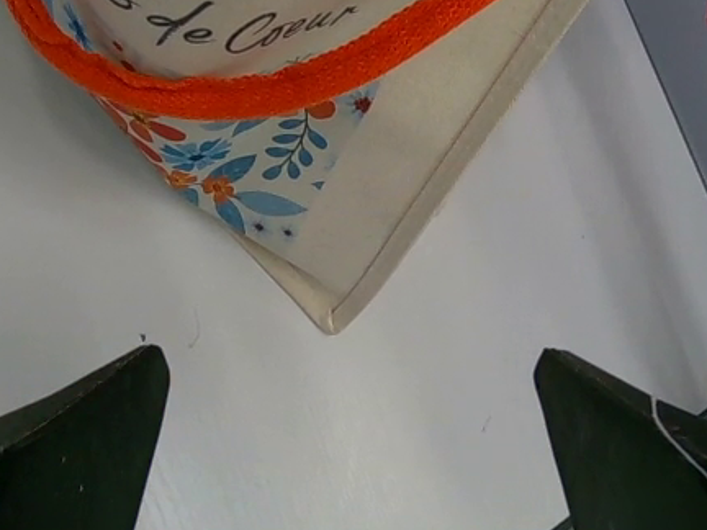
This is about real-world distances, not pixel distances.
Q1. how far apart the spot at (630,290) and the spot at (238,327)
Roughly is fine.
A1. About 38 centimeters.

Q2. Does the spot at (208,143) sit beyond the 20 centimeters mark from the camera? Answer yes or no.
A2. Yes

Q3. What's the camera's distance to the spot at (192,164)? Roughly is fine.
A3. Close to 31 centimeters.

Q4. Given the spot at (54,426) and the spot at (594,67), return the one closer to the camera.
A4. The nearer one is the spot at (54,426).

Q5. Checking: how far is the spot at (594,67) from the spot at (208,143)? Roughly is fine.
A5. About 49 centimeters apart.

Q6. How far is the spot at (238,327) from me, looking through this camera? Roughly is fine.
A6. Around 36 centimeters.

